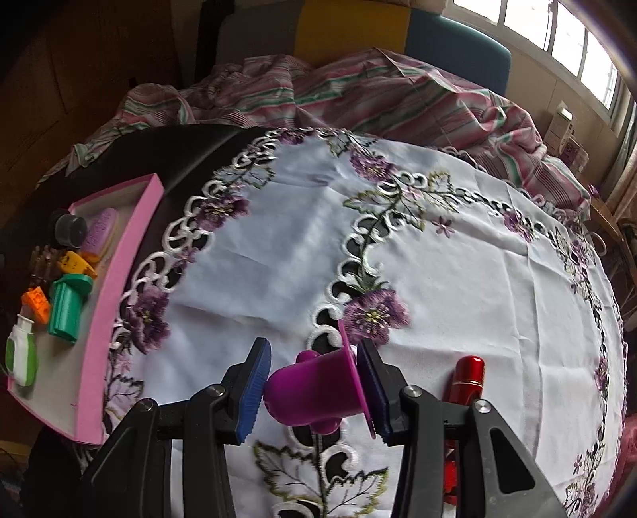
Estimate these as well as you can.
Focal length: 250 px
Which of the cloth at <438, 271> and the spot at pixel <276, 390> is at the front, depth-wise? the spot at pixel <276, 390>
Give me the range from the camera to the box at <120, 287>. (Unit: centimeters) about 17.9 centimeters
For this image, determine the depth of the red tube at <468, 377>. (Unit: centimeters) about 14.5 centimeters
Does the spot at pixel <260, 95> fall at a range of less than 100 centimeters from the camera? yes
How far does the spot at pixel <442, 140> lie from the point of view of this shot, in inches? about 14.2 inches
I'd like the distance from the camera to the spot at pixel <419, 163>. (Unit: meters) about 0.309 meters
